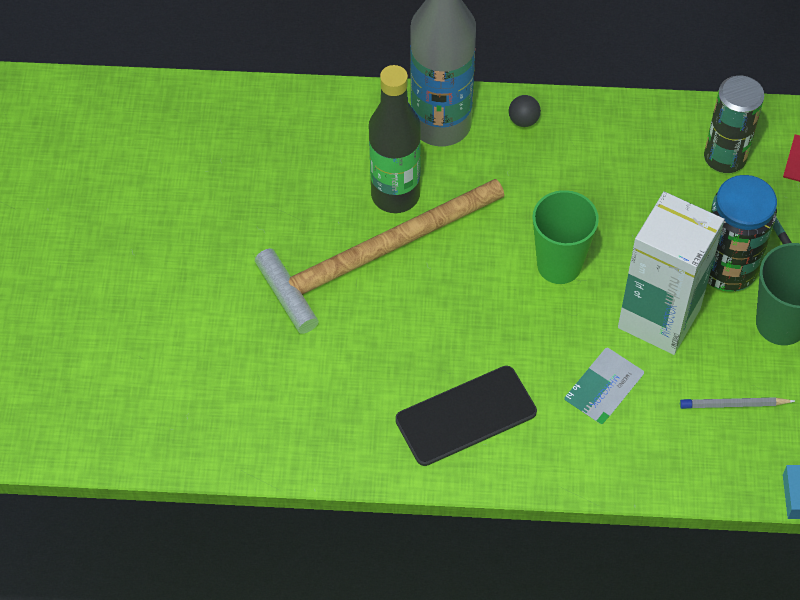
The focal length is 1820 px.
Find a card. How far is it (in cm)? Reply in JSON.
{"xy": [604, 385], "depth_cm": 207.7}
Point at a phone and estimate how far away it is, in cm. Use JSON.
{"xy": [465, 415], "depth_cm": 205.0}
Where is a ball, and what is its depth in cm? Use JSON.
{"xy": [524, 111], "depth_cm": 223.2}
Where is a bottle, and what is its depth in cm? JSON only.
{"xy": [394, 146], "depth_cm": 208.0}
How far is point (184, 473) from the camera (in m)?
2.024
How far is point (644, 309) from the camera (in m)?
2.052
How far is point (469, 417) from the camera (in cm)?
204.9
